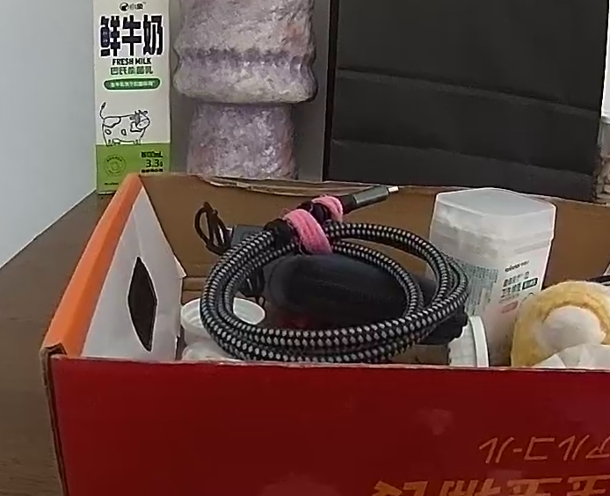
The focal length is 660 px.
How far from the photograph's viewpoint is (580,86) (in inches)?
22.59

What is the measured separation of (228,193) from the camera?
37.9 centimetres

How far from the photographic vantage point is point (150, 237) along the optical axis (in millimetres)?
335

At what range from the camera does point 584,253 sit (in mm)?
421

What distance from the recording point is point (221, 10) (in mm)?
558

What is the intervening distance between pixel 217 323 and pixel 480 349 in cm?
11.4

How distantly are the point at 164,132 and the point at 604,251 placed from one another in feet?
1.342

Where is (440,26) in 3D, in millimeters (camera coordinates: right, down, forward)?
(128, -205, 573)

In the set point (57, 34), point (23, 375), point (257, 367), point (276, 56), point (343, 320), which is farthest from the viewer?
point (57, 34)

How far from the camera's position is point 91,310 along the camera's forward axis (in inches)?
7.59

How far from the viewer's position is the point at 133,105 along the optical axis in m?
0.607

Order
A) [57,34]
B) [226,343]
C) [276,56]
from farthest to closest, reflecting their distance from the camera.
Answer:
[57,34] → [276,56] → [226,343]

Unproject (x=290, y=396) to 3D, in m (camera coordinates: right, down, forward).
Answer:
(-0.003, 0.037, 0.162)

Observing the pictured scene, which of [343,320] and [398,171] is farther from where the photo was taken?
[398,171]

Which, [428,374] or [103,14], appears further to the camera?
[103,14]

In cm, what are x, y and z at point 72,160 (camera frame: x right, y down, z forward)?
(-26.2, -10.7, 72.0)

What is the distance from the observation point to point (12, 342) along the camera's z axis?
1.035 feet

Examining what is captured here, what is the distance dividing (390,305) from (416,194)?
168 mm

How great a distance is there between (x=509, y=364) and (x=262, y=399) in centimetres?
18.3

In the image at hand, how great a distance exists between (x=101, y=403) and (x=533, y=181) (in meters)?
0.534

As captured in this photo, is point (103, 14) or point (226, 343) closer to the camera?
point (226, 343)

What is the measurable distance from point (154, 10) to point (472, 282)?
436mm

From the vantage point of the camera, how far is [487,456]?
178 millimetres
